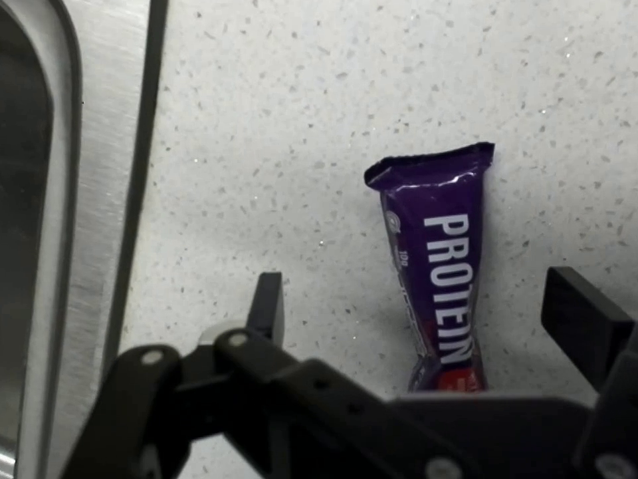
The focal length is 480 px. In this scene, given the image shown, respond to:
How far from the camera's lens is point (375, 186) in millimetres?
189

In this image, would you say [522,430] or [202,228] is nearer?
[522,430]

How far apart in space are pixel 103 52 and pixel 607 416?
21.5 cm

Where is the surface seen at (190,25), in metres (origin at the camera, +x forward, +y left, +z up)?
(0.198, 0.053, 0.087)

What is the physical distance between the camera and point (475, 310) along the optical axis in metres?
0.213

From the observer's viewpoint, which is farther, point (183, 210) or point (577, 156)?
point (183, 210)

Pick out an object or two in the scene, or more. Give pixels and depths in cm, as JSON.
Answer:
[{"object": "counter", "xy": [291, 99], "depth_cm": 20.0}, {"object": "stainless-steel sink", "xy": [105, 99], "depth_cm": 21.0}, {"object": "speckled pale desk", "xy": [266, 120], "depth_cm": 20.4}, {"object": "purple PROTEIN bar", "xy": [445, 266], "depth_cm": 18.3}]

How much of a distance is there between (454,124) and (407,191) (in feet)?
0.117

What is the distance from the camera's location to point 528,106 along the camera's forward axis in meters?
0.186

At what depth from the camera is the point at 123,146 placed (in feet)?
0.707

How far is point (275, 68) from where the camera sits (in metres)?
0.197

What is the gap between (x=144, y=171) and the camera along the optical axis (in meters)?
0.219

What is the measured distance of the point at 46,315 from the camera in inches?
9.89

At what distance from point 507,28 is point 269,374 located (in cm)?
15.5

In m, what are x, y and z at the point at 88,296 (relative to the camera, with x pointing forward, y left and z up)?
(0.240, 0.113, -0.028)

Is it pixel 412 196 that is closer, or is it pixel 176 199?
pixel 412 196

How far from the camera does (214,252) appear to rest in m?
0.225
